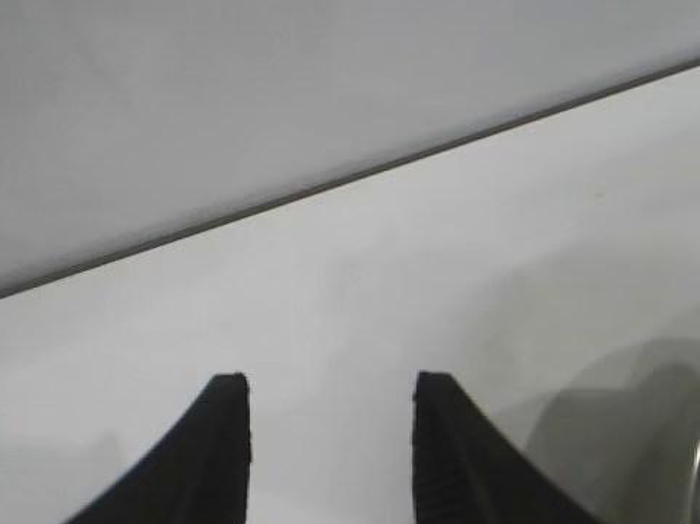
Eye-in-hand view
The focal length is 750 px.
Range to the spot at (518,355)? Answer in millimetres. I'd say 334 mm.
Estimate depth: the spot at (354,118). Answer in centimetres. That's 30.8 cm.
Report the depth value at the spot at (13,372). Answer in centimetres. The spot at (13,372) sits about 27.1 cm away.
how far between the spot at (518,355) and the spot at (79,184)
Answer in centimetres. Estimated: 19.5 cm.
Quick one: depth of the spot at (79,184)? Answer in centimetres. I'd estimate 25.7 cm.
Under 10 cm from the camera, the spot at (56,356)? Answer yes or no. no
